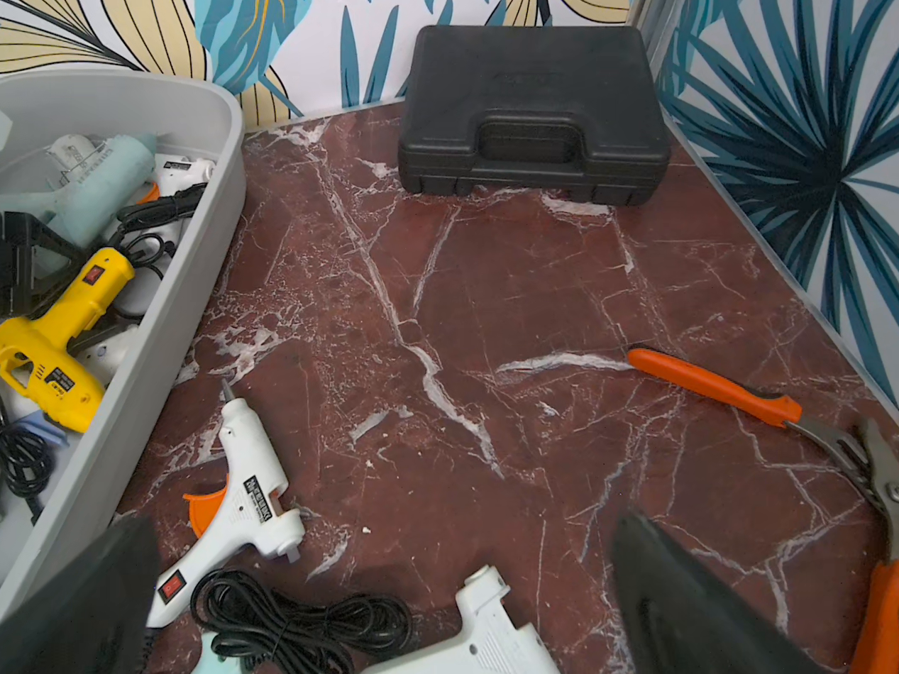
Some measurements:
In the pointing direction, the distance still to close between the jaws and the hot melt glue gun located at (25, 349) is 22 centimetres.
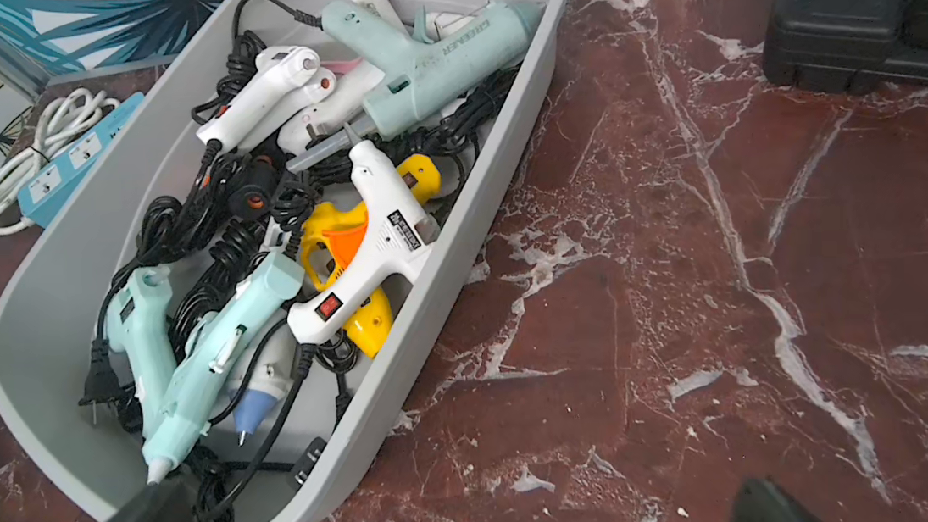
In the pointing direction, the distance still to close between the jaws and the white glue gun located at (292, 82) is 38 centimetres.
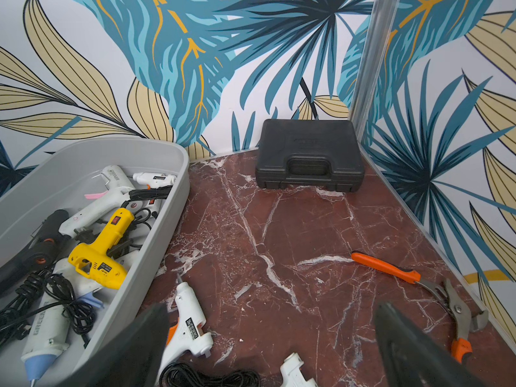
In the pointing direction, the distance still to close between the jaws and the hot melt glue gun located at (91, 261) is 20 centimetres.
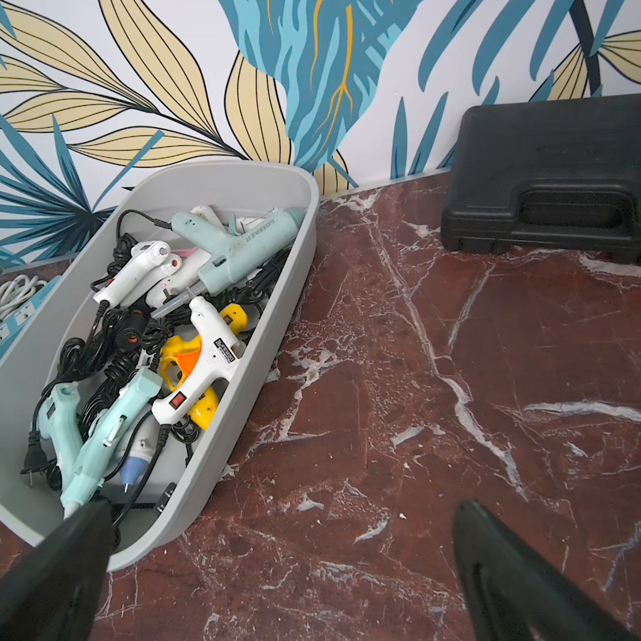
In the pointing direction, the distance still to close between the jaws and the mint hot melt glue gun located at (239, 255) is 37 centimetres.
